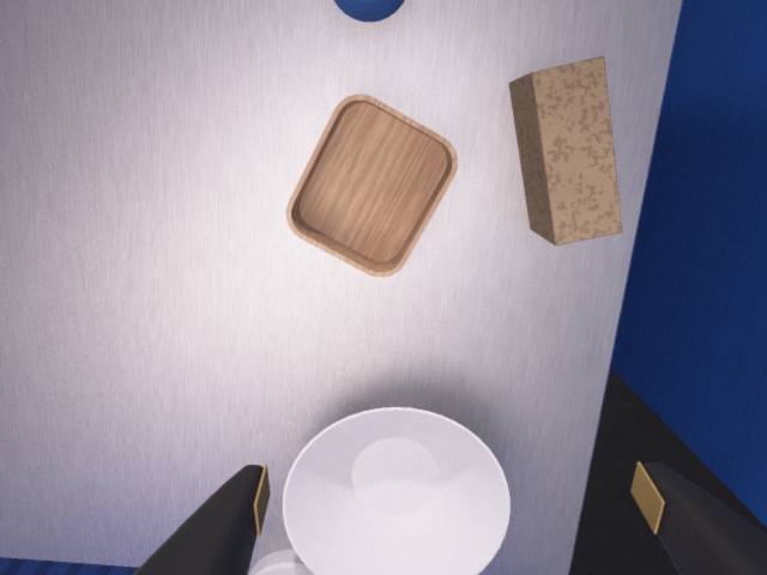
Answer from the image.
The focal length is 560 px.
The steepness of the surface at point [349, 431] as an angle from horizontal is 43°.
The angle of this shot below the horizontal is 75°.
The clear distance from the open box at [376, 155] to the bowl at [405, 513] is 4.0 in.
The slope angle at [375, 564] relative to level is 43°.
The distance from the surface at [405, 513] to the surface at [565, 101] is 14.5 in.
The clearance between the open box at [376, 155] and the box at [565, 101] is 2.0 in.
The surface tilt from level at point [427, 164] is 0°.
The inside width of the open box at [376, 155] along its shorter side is 3.5 in.
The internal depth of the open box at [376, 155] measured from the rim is 1.5 in.
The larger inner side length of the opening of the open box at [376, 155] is 4.1 in.
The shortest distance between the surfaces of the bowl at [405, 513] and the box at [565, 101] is 6.0 in.
